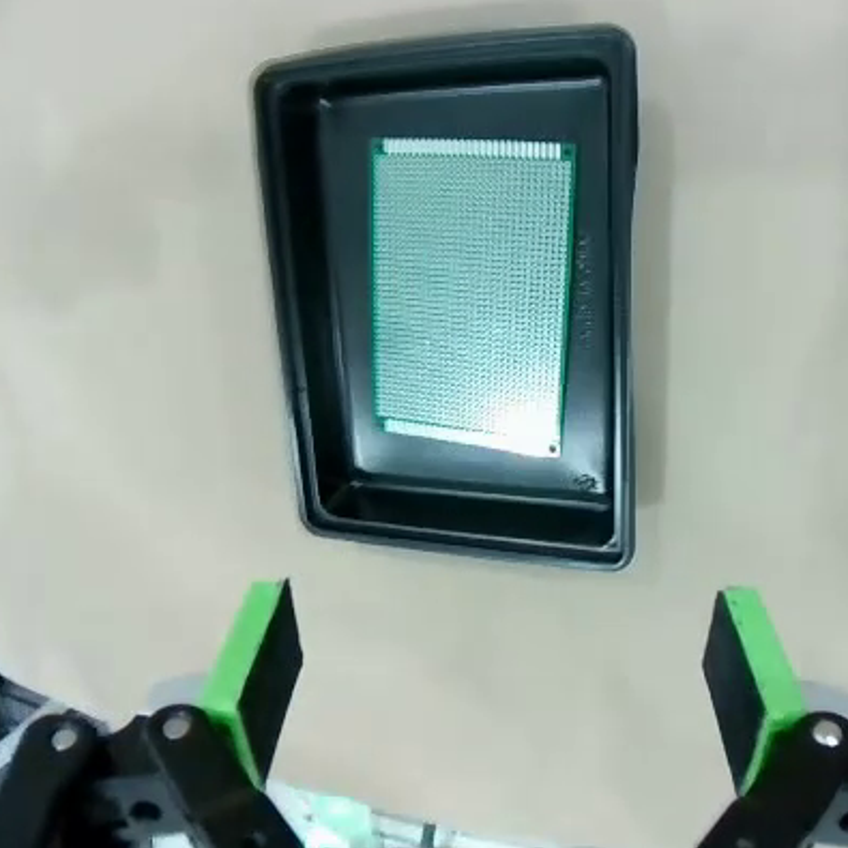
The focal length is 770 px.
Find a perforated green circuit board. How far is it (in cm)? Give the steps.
Location: (471, 284)
Edges: (465, 443), (474, 140)
Size in pixels = sqrt((474 - 465)^2 + (443 - 140)^2) = 303 px
Real size ≈ 12.0 cm
Depth = focal length * real size / size in pixels = 770 * 12.0 / 303 = 30.5 cm
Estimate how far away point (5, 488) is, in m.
0.414
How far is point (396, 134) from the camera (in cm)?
28.2
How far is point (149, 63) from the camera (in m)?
0.303
